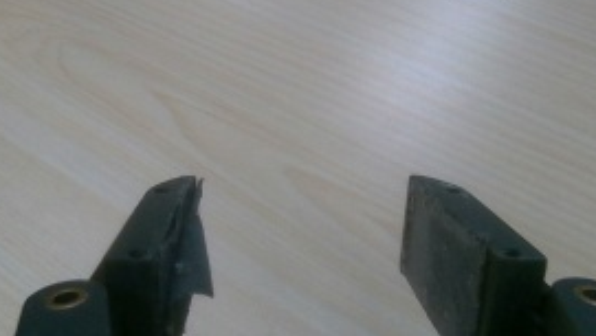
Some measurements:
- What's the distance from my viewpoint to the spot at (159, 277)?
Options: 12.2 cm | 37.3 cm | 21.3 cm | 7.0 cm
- 7.0 cm
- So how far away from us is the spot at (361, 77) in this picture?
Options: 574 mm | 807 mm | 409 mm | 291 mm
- 291 mm
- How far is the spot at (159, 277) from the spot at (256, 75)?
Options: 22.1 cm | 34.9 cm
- 22.1 cm
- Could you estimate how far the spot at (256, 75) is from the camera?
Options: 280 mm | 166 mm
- 280 mm
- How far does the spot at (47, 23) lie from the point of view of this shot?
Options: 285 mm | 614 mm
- 285 mm
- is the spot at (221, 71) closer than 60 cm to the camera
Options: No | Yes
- Yes
